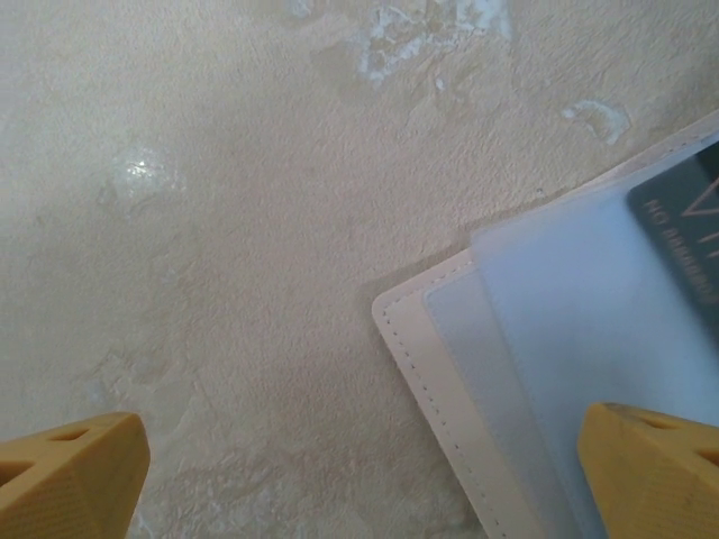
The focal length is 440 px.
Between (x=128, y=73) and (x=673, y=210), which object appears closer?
(x=673, y=210)

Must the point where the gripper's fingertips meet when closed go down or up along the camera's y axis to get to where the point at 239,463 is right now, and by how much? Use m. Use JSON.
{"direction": "down", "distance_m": 0.021}

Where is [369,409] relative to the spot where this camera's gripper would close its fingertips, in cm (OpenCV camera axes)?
(0.3, 0.3, 2.2)

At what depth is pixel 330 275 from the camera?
0.121m

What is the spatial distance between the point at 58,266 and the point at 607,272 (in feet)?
0.534

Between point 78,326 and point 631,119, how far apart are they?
170mm

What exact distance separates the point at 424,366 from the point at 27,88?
16.5 cm

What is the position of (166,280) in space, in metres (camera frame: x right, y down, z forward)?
(-0.057, 0.004, 0.133)

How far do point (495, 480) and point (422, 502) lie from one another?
19mm

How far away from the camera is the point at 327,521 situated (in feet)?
0.381

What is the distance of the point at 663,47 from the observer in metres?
0.105

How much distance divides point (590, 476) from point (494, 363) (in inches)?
1.20

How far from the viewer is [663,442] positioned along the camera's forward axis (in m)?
0.070

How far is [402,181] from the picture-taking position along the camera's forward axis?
0.118 metres

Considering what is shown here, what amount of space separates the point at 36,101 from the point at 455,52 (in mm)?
142

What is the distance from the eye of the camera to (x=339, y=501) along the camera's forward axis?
0.380ft

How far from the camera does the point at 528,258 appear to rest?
108mm

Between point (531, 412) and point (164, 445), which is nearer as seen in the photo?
point (531, 412)

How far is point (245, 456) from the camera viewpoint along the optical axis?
12.3cm

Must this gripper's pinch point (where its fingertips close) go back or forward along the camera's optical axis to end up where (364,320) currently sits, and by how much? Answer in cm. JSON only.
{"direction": "forward", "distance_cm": 2.4}

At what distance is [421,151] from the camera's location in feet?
0.385

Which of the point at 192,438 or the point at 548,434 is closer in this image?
the point at 548,434

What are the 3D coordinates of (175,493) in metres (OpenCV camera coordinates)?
(-0.053, 0.067, 0.127)

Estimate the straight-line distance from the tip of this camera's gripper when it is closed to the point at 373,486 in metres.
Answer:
0.031

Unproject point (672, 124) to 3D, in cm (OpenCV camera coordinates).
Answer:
(7.6, -3.4, 10.3)
